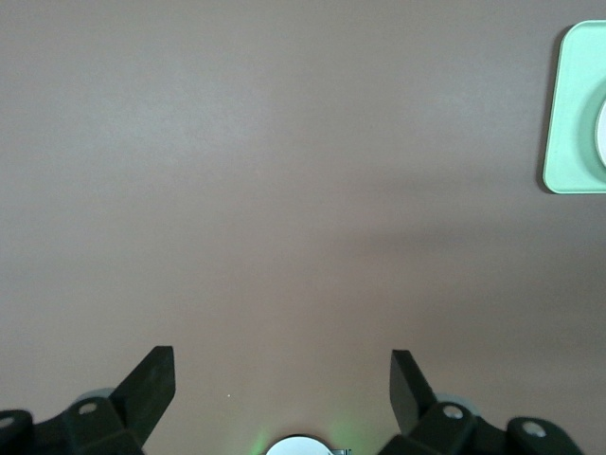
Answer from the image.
the point at (447, 224)-the point at (150, 400) closer to camera: point at (150, 400)
viewer distance to the point at (42, 365) (inches): 27.1
depth at the point at (555, 138) (inches): 23.8
the point at (579, 255) depth (inches): 25.7
